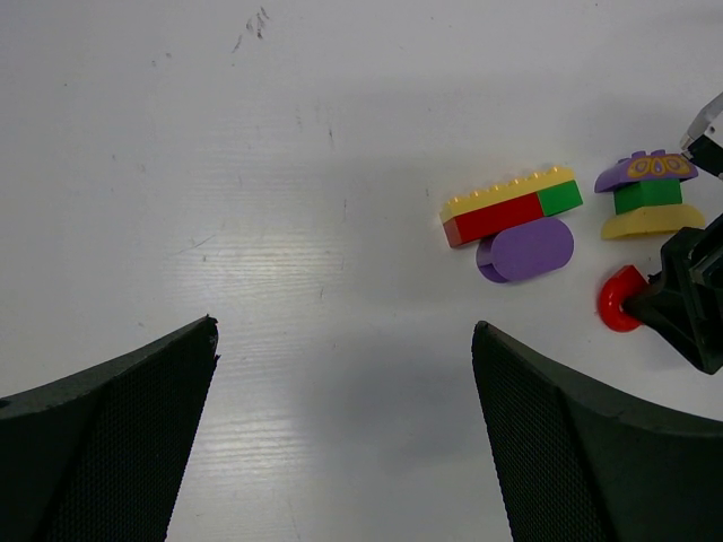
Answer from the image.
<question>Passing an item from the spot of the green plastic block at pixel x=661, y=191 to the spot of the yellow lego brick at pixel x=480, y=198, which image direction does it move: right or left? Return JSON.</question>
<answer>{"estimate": "left"}</answer>
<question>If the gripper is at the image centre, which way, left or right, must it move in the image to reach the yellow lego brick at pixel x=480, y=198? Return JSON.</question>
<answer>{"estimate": "right"}</answer>
